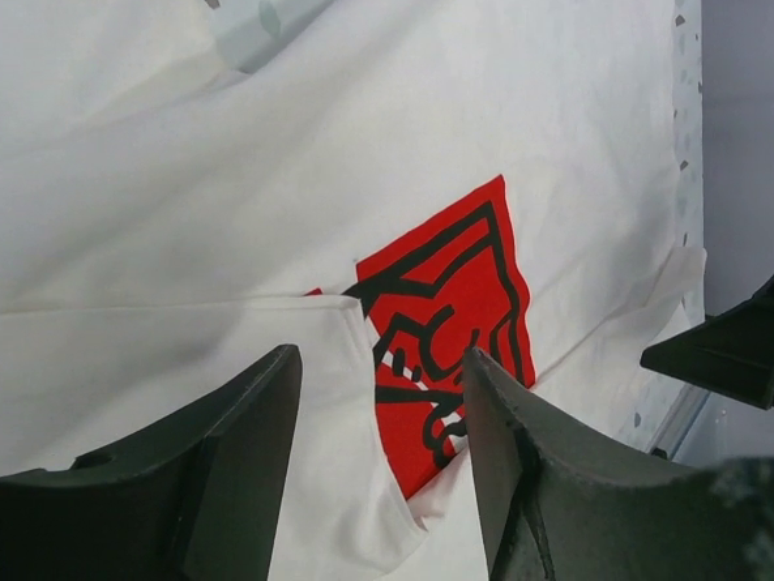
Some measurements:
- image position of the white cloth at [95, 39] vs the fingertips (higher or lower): higher
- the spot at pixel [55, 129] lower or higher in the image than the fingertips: higher
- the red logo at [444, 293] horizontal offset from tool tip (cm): 2.7 to the right
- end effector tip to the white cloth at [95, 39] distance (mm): 118
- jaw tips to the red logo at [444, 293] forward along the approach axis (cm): 8.3
